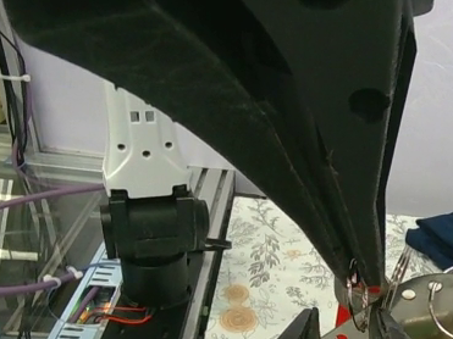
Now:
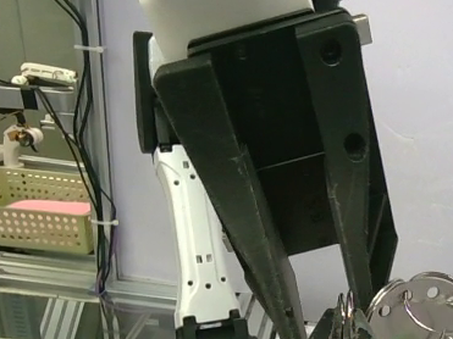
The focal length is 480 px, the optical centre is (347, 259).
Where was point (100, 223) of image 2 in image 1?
[7, 78]
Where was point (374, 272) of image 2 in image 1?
moved
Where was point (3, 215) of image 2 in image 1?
out of view
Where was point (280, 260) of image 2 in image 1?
moved
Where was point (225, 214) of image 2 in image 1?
moved
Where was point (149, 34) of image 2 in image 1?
out of view
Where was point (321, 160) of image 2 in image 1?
moved
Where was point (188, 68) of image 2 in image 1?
moved
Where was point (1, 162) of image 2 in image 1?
out of view
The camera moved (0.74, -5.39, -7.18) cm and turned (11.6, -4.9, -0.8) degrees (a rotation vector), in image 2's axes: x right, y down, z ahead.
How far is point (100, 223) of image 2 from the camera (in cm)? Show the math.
Same point in image 1: (7, 78)
Lens distortion: too large to triangulate
Estimated depth ≈ 76.7 cm
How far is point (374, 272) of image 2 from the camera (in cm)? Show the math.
Same point in image 1: it moved, so can't triangulate
Estimated depth ≈ 21.1 cm
